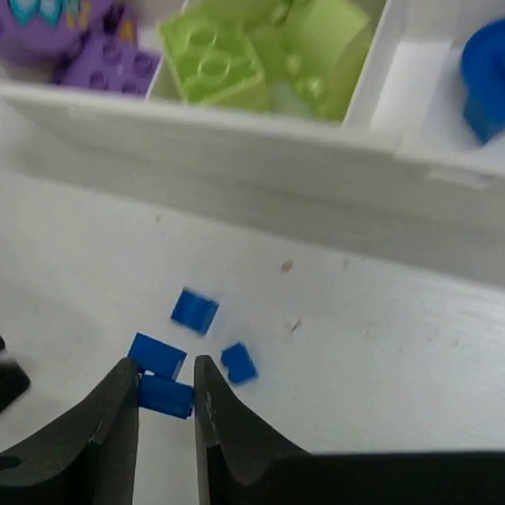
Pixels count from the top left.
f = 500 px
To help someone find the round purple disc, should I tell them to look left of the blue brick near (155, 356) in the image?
yes

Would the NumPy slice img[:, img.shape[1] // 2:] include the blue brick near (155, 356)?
no

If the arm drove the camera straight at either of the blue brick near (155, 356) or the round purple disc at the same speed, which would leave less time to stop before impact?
the blue brick

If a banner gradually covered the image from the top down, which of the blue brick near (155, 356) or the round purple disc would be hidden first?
the round purple disc

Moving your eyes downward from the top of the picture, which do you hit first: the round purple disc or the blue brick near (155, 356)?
the round purple disc

